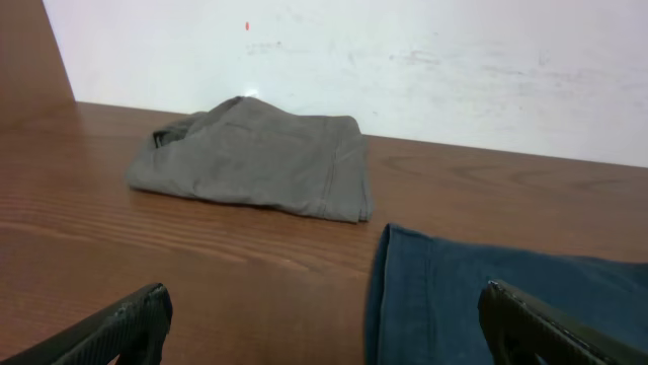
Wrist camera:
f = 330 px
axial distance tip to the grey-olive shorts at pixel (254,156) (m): 0.336
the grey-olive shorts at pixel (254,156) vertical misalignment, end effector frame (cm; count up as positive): -8.8
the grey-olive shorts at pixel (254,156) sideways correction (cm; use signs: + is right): -9.5
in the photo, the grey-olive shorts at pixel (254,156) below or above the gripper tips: above
